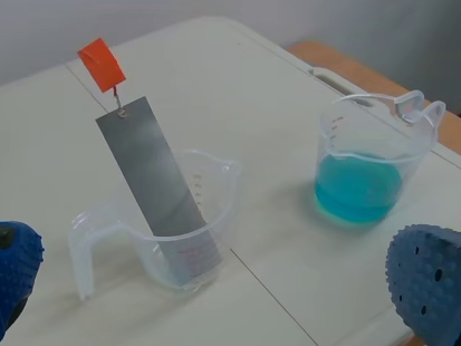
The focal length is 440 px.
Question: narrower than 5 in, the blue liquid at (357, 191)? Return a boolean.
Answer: true

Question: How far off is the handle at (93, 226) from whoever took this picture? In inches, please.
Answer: 13.0 in

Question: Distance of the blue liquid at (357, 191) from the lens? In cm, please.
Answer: 37.5 cm

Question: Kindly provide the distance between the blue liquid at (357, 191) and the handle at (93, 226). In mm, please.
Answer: 225 mm

